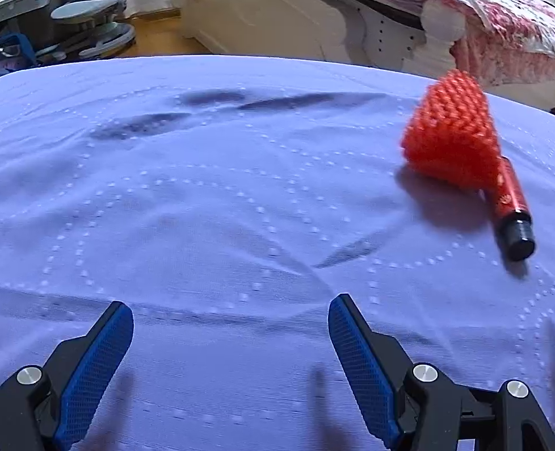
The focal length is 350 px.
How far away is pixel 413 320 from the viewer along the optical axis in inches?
5.67

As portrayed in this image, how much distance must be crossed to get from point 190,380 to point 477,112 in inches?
7.92

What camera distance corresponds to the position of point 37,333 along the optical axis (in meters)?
0.123

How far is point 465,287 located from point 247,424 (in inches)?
4.77

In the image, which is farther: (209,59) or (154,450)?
(209,59)

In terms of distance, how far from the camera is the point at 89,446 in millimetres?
96

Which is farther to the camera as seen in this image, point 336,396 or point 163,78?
point 163,78

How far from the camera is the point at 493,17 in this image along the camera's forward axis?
1.964 feet

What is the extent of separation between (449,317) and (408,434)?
0.097 metres

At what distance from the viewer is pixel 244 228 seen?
0.569 feet

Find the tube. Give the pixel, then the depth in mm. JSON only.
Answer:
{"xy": [511, 206], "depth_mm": 171}

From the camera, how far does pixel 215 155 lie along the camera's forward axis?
210 mm

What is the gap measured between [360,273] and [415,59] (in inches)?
24.92

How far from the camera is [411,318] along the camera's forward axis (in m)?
0.145

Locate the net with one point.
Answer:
(449, 133)

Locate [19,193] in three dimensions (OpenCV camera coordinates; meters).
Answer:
(-0.163, -0.020, 0.177)

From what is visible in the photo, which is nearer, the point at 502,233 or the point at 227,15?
the point at 502,233

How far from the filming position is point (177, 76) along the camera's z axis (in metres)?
0.282

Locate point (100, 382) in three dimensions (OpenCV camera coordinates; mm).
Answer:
(-49, 46, 83)
